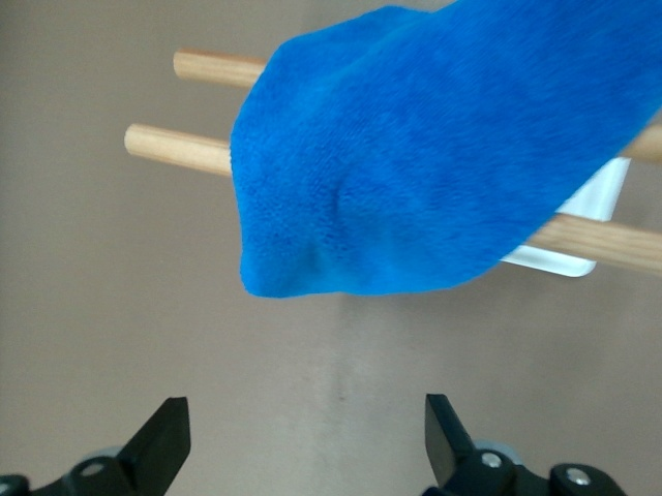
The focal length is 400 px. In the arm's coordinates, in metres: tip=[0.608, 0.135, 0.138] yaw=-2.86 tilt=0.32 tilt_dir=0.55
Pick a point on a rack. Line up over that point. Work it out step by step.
Rack: at (170, 146)
Going straight down, the gripper lands at: (380, 302)
Offset right in the image ≈ -0.064 m
Offset up in the image ≈ 0.106 m
Image right, in the arm's axes = (cos(yaw), sin(yaw)) = (cos(-2.86), sin(-2.86)) = (-0.961, -0.278)
Image up, in the arm's axes = (-sin(yaw), cos(yaw)) = (0.278, -0.961)
Move = offset right × image right + offset up × image up = -0.064 × (-0.961, -0.278) + 0.106 × (0.278, -0.961) = (0.091, -0.084) m
New position = tip + move = (0.608, 0.135) + (0.091, -0.084) = (0.699, 0.051) m
Distance to move = √(0.091² + (-0.084)²) = 0.124 m
Lined up to begin with (within 0.02 m)? 0.124 ≥ 0.02, so no
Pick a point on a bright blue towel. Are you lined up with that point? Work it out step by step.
Bright blue towel: at (434, 154)
Going straight down, the gripper lands at: (380, 302)
Offset right in the image ≈ 0.047 m
Offset up in the image ≈ 0.098 m
Image right, in the arm's axes = (cos(yaw), sin(yaw)) = (cos(-2.86), sin(-2.86)) = (-0.961, -0.278)
Image up, in the arm's axes = (-sin(yaw), cos(yaw)) = (0.278, -0.961)
Move = offset right × image right + offset up × image up = 0.047 × (-0.961, -0.278) + 0.098 × (0.278, -0.961) = (-0.018, -0.107) m
New position = tip + move = (0.608, 0.135) + (-0.018, -0.107) = (0.590, 0.028) m
Distance to move = √((-0.018)² + (-0.107)²) = 0.109 m
Lined up (within 0.02 m)? 0.109 ≥ 0.02, so no
